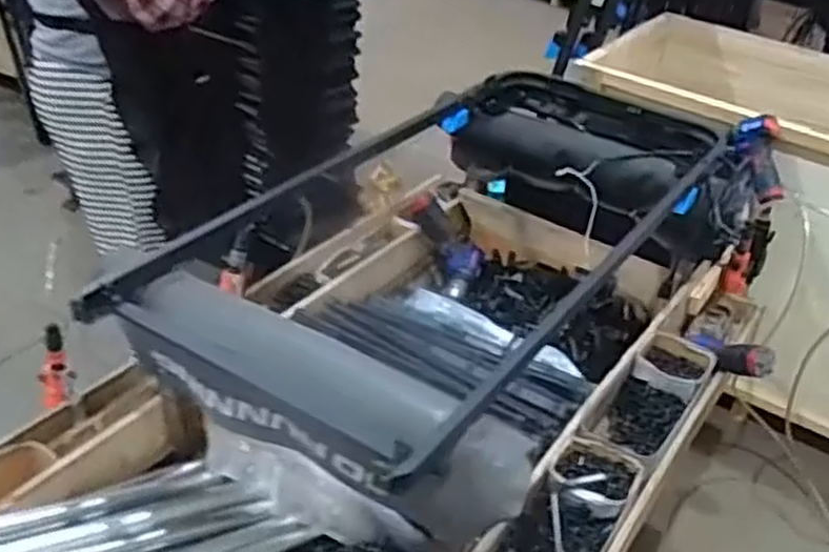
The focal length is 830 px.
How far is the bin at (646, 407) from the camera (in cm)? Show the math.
Edges: (590, 433), (703, 377)
Real span ≈ 20.2 cm
Apparent span = √((703 − 590)² + (433 − 377)²) = 126 px
Depth = focal length × real span / apparent span = 830 × 20.2 / 126 = 133.1 cm
